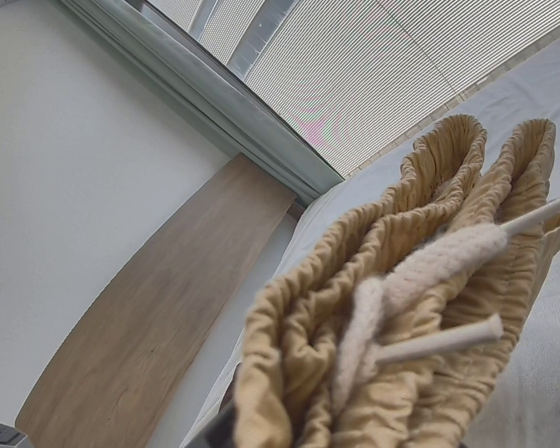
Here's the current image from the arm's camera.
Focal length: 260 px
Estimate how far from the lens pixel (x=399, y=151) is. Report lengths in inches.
34.9in
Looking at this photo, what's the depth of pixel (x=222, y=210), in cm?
117.1cm
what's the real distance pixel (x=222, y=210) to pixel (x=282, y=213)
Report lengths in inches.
12.1in
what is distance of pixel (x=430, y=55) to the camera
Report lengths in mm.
752mm
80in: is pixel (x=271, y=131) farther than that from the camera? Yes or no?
No
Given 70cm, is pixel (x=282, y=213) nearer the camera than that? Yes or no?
No
